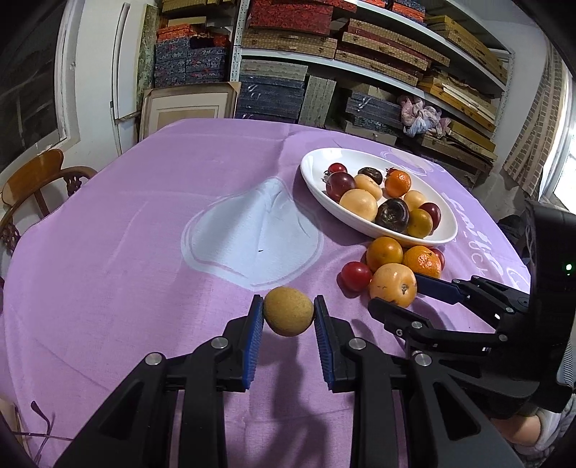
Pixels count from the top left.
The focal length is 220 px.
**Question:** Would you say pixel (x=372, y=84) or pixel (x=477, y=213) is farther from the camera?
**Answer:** pixel (x=372, y=84)

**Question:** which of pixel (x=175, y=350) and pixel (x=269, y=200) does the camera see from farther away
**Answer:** pixel (x=269, y=200)

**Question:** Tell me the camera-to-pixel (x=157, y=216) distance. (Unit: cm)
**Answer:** 23.2

